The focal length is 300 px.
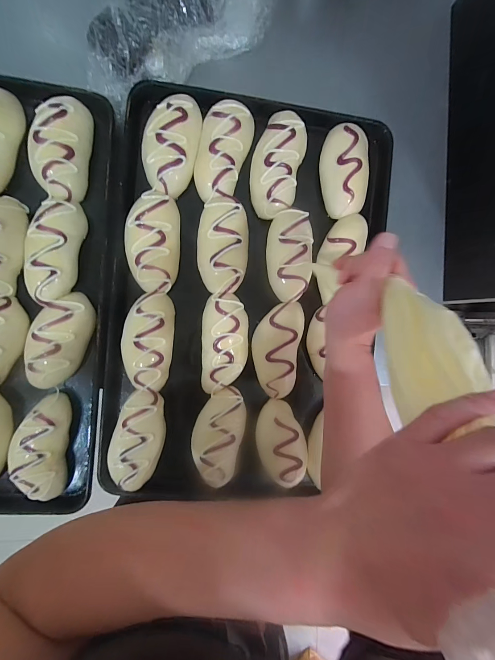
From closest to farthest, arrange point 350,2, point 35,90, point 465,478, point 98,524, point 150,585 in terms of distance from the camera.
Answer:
point 465,478 → point 150,585 → point 98,524 → point 35,90 → point 350,2

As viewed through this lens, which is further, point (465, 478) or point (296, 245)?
point (296, 245)

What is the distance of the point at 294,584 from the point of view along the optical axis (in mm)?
155

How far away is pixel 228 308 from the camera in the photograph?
44.1cm

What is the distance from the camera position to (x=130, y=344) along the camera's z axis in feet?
1.387

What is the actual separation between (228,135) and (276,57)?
0.270 meters

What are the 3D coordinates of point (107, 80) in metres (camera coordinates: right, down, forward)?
(-0.188, -0.336, 0.403)

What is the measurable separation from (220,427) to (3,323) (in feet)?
1.072

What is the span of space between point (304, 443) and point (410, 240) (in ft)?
1.290

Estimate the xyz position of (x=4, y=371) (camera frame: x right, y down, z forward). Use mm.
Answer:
(-337, 58, 416)

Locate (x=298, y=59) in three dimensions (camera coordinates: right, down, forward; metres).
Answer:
(0.093, -0.498, 0.554)

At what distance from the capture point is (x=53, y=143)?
395mm

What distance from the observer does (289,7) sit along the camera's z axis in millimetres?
552

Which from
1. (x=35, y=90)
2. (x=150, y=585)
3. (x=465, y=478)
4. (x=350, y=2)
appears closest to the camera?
(x=465, y=478)

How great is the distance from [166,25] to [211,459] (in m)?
0.585

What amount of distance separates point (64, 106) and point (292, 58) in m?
0.417

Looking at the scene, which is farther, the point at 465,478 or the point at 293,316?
the point at 293,316

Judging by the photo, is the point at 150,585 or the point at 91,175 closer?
the point at 150,585

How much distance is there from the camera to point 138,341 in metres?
0.419

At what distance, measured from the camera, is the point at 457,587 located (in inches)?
4.82

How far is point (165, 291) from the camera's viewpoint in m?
0.444

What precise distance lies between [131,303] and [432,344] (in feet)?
1.269

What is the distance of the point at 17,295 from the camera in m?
0.428
